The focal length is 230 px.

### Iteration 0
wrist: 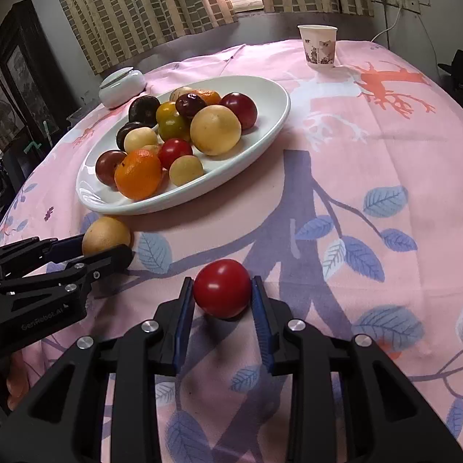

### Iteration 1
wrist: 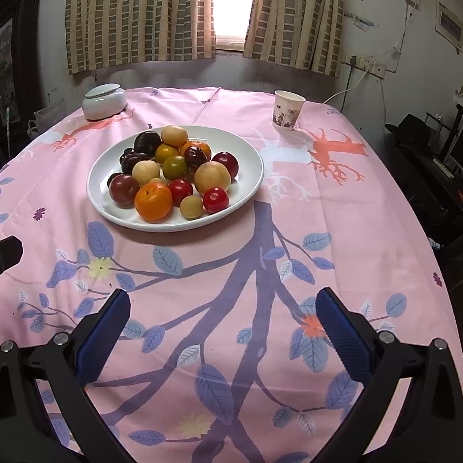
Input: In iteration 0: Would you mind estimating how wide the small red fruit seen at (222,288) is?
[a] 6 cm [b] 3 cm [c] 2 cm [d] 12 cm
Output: [b] 3 cm
